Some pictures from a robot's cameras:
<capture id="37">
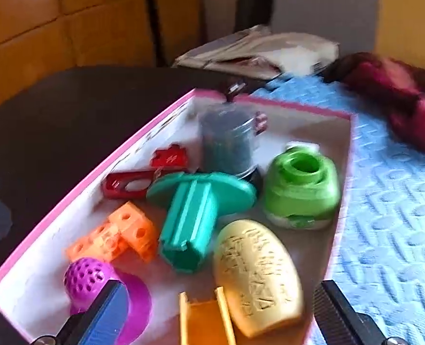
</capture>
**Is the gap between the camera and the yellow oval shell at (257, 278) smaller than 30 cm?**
yes

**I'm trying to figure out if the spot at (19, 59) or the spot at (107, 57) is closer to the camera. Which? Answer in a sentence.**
In this photo, of the spot at (19, 59) and the spot at (107, 57), the one closer to the camera is the spot at (19, 59).

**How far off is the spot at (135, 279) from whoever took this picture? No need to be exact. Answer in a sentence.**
From the viewpoint of this photo, the spot at (135, 279) is 17 cm away.

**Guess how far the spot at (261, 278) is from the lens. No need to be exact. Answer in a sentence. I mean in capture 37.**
From the look of it, the spot at (261, 278) is 14 cm from the camera.

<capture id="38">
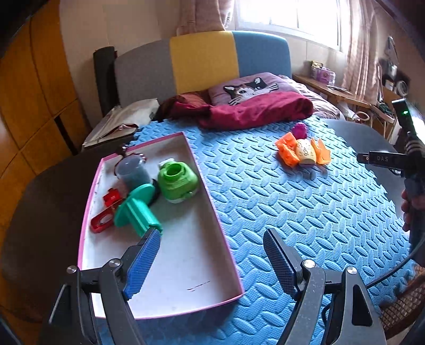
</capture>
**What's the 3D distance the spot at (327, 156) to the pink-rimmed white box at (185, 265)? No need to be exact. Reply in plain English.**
Straight-line distance, the spot at (327, 156) to the pink-rimmed white box at (185, 265): 30 cm.

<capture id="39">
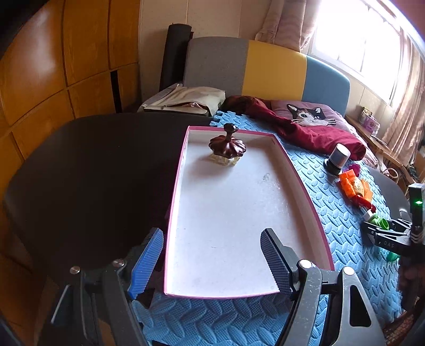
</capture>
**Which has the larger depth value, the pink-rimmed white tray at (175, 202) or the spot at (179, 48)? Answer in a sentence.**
For the pink-rimmed white tray at (175, 202) versus the spot at (179, 48), the deeper object is the spot at (179, 48).

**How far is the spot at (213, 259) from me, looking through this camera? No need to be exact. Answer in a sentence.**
The spot at (213, 259) has a depth from the camera of 17 cm.

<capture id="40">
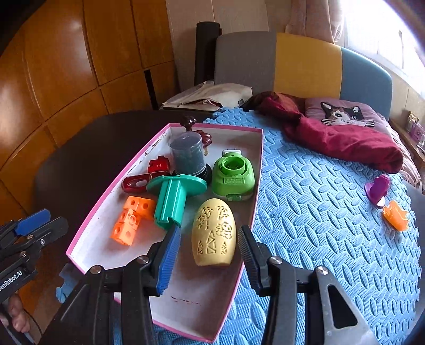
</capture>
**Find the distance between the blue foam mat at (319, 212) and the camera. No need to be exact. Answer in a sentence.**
The depth of the blue foam mat at (319, 212) is 18 cm.

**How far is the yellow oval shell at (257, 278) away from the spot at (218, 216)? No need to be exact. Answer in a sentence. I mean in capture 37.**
The spot at (218, 216) lies at a distance from the yellow oval shell at (257, 278) of about 7 cm.

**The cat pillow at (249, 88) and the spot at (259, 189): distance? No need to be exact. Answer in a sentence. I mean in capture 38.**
The 3D distance between the cat pillow at (249, 88) and the spot at (259, 189) comes to 65 cm.

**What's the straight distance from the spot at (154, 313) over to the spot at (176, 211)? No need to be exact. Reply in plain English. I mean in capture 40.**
Straight-line distance, the spot at (154, 313) to the spot at (176, 211): 11 cm.

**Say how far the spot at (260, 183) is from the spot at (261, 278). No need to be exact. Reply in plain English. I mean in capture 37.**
Straight-line distance, the spot at (260, 183) to the spot at (261, 278): 9 cm.

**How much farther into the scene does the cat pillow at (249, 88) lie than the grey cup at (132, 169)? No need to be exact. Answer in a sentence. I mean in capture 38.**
The depth of the cat pillow at (249, 88) minus the depth of the grey cup at (132, 169) comes out to 47 cm.

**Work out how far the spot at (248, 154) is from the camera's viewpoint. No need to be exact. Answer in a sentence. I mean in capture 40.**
From the lens, the spot at (248, 154) is about 26 cm away.

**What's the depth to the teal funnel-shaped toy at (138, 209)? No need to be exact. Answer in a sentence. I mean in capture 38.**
The camera's distance to the teal funnel-shaped toy at (138, 209) comes out to 18 cm.

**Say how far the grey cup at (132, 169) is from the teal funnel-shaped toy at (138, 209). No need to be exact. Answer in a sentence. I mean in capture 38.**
The grey cup at (132, 169) and the teal funnel-shaped toy at (138, 209) sit about 5 cm from each other.

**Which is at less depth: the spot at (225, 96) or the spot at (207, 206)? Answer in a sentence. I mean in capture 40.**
In the comparison between the spot at (225, 96) and the spot at (207, 206), the closer to the camera is the spot at (207, 206).

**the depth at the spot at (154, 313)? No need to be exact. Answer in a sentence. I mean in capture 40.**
The depth of the spot at (154, 313) is 11 cm.

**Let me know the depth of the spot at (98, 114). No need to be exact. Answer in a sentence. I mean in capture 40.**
The spot at (98, 114) sits 74 cm from the camera.

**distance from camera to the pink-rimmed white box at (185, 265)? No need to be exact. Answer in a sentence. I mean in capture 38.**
Along the camera's viewing axis, the pink-rimmed white box at (185, 265) is 17 cm out.

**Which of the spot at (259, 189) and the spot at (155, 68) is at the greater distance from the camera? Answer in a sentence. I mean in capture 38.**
From the camera's viewpoint, the farther of the spot at (259, 189) and the spot at (155, 68) is the spot at (155, 68).

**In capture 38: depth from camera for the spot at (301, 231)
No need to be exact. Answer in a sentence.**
The range from the camera to the spot at (301, 231) is 18 cm.

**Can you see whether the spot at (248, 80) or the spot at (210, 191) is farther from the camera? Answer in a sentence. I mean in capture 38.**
For the spot at (248, 80) versus the spot at (210, 191), the deeper object is the spot at (248, 80).

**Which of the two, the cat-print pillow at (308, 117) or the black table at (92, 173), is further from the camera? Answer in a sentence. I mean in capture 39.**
Of the cat-print pillow at (308, 117) and the black table at (92, 173), the one with the larger depth is the cat-print pillow.

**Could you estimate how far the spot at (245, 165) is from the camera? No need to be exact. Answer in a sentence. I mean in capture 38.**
From where the picture was taken, the spot at (245, 165) is about 27 cm away.

